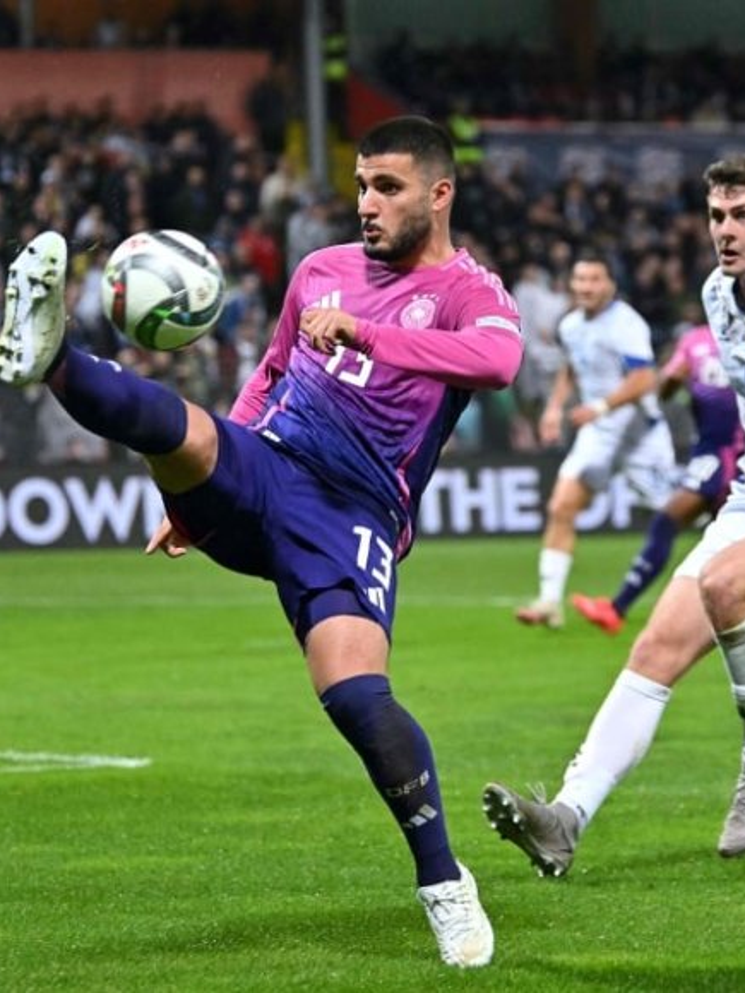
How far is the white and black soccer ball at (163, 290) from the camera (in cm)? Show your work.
Edge pixels: (101, 290), (224, 290)
Actual size ≈ 30.5 cm
Apparent size = 224 − 101 = 123 px
Focal length ≈ 5500 px
Depth = focal length × actual size ÷ apparent size = 5500 × 30.5 ÷ 123 = 1363.8 cm
